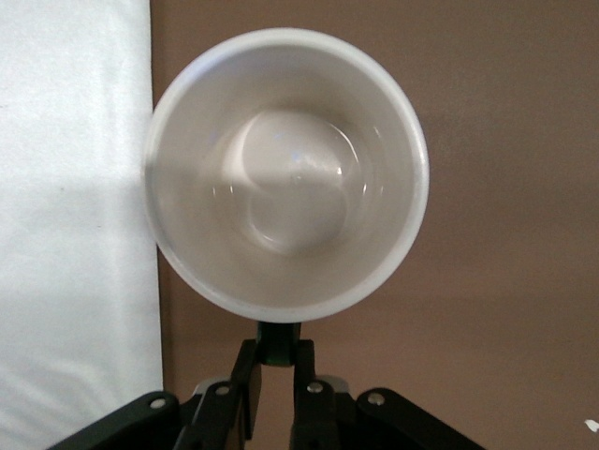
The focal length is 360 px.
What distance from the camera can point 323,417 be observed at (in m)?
0.098

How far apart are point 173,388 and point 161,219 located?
0.595 ft

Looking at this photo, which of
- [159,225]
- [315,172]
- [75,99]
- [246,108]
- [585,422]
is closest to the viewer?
[159,225]

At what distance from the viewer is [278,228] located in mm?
205

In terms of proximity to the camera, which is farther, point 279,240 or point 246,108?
point 279,240

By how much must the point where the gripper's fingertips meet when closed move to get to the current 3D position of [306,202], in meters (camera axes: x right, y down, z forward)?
(0.013, -0.073, 0.039)

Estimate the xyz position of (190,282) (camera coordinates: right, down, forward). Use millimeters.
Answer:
(-39, 20, 127)

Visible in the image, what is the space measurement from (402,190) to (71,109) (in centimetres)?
21.3

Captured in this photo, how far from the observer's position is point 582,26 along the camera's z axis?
210mm

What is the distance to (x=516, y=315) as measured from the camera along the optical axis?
23.9 cm

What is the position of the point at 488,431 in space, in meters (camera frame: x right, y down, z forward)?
(0.132, 0.145, 0.254)

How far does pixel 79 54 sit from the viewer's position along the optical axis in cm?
22.1

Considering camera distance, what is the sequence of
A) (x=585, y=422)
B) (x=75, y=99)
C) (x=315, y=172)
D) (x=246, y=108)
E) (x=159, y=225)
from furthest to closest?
1. (x=585, y=422)
2. (x=75, y=99)
3. (x=315, y=172)
4. (x=246, y=108)
5. (x=159, y=225)

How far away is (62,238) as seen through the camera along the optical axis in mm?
240

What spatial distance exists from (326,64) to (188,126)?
5.6cm

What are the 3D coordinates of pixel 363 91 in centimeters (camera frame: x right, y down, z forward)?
(2.3, -5.0, 13.3)

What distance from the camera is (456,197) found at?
22.8 centimetres

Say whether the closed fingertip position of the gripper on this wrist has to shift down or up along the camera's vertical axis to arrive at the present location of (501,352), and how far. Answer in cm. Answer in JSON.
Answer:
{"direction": "down", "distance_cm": 2.5}

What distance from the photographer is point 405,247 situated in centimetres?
12.6

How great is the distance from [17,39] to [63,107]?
4.6 centimetres

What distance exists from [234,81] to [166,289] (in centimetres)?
16.1

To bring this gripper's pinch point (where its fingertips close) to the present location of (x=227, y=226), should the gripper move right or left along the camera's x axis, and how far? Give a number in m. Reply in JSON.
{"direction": "left", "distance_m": 0.027}

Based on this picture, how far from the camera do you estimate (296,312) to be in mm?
130

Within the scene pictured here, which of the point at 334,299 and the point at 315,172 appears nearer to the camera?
the point at 334,299

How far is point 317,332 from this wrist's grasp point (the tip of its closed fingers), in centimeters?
8.6

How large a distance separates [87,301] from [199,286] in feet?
0.546
